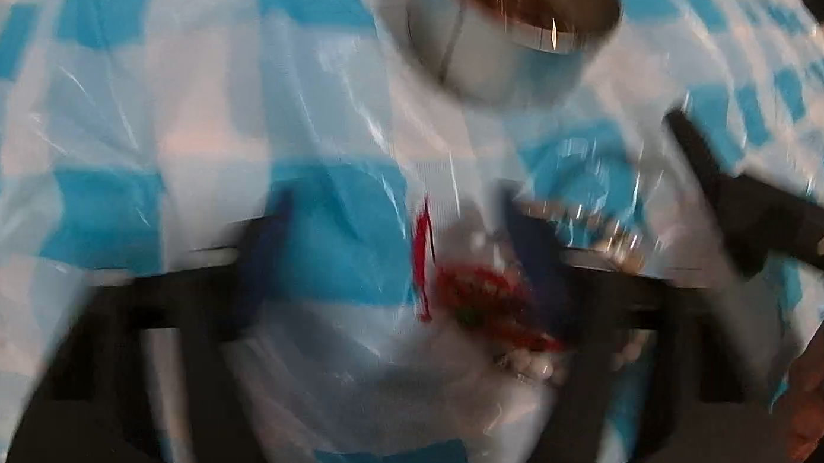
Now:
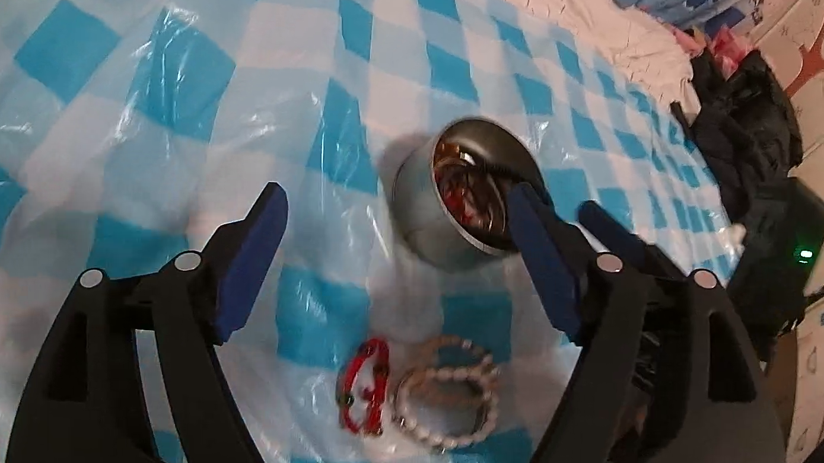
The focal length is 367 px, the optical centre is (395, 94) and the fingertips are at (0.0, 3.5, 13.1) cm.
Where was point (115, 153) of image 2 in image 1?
[55, 93]
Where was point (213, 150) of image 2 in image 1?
[152, 45]
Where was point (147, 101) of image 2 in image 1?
[77, 32]
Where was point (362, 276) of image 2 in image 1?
[383, 143]
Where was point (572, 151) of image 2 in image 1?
out of view
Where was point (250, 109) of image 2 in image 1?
out of view
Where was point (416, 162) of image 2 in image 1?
out of view
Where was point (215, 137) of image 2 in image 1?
[151, 31]
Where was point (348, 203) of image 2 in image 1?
[335, 51]
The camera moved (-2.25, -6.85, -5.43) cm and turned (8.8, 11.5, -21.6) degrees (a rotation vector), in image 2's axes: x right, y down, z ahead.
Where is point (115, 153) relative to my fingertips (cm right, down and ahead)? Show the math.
Match in image 1: (55, 93)
Lens distortion: too large to triangulate
Depth ≈ 13.1 cm
Right of the camera ≈ -12.8 cm
Down from the camera ≈ 2.7 cm
From the fingertips = (right, down, depth) - fingertips = (-12.8, 2.7, 13.1) - (0.0, 3.5, 13.1) = (-12.8, -0.8, 0.0) cm
Between the fingers? no
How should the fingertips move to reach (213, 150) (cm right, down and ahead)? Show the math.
Match in image 1: (152, 45)
Lens distortion: too large to triangulate
Depth ≈ 16.6 cm
Right of the camera ≈ -9.1 cm
Down from the camera ≈ 2.8 cm
From the fingertips = (right, down, depth) - fingertips = (-9.1, 2.8, 16.6) - (0.0, 3.5, 13.1) = (-9.1, -0.7, 3.5) cm
Between the fingers? no
